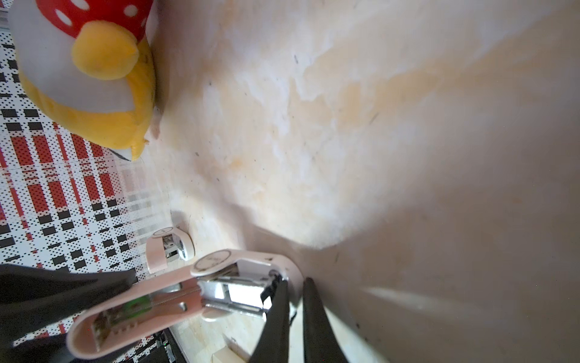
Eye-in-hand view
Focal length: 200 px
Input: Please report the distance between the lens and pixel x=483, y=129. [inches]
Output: 1.8
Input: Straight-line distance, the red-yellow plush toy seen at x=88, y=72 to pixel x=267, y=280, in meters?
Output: 0.153
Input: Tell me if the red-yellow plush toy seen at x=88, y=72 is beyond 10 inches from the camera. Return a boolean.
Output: False
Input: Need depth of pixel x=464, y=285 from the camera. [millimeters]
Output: 55
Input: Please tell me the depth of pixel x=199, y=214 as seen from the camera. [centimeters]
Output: 18.5
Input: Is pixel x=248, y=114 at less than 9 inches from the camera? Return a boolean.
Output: True
